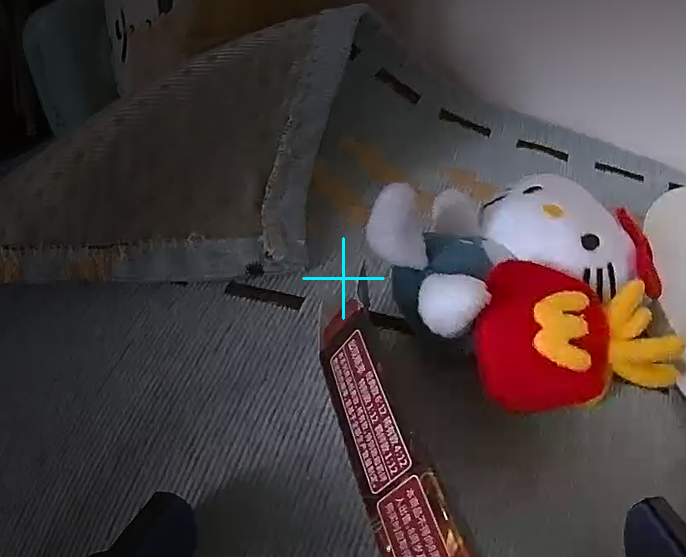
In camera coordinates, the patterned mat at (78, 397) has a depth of 13.1 centimeters.
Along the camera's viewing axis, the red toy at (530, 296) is 11.5 centimeters out.
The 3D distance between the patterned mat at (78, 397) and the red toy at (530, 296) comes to 12.5 centimeters.
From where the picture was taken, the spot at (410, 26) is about 22.5 centimeters away.
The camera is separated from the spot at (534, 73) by 22.1 centimeters.
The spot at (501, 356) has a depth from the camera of 11.1 centimeters.
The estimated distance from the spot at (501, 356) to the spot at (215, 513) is 7.6 centimeters.
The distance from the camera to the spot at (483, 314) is 11.5 centimeters.
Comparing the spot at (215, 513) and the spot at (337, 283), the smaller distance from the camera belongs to the spot at (215, 513).
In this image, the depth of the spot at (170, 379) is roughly 13.6 centimeters.
